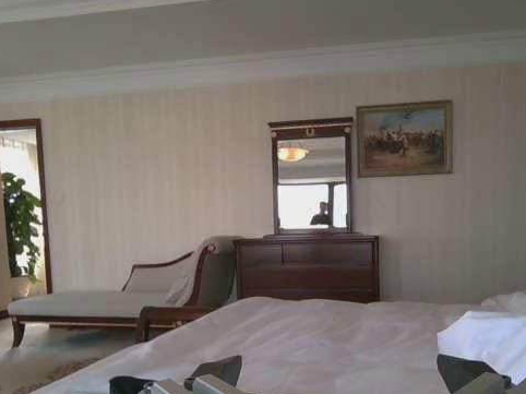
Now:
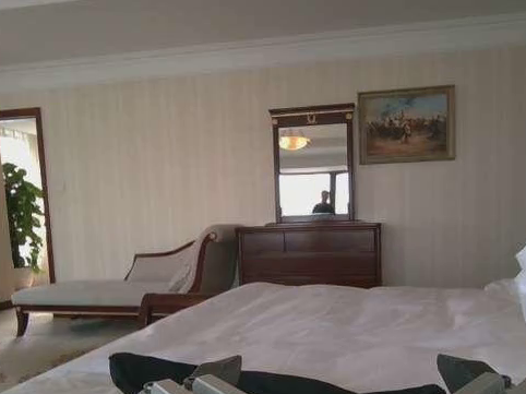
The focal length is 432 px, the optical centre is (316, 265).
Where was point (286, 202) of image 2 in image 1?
[284, 213]
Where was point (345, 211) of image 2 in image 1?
[343, 223]
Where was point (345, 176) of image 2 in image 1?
[343, 187]
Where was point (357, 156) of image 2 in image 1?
[355, 169]
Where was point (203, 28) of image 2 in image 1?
[204, 42]
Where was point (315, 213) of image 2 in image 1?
[314, 225]
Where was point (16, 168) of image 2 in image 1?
[15, 178]
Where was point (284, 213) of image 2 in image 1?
[282, 225]
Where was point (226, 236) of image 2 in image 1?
[224, 248]
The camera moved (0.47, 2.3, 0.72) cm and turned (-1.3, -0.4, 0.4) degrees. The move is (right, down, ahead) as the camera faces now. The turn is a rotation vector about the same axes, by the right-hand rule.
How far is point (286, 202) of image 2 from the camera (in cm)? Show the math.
Match in image 1: (284, 213)
Lens distortion: small
Without the rotation = (284, 213) rotated by (1.3, 0.4, -0.4) degrees = (287, 203)
Disparity in x = 287 - 286 = 1 px, too small to triangulate
Estimated depth ≈ 383.4 cm
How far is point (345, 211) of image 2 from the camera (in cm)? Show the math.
Match in image 1: (343, 223)
Lens distortion: small
Without the rotation = (343, 223) rotated by (1.3, 0.4, -0.4) degrees = (346, 213)
Disparity in y = 213 - 211 = 2 px, too small to triangulate
Estimated depth ≈ 376.6 cm
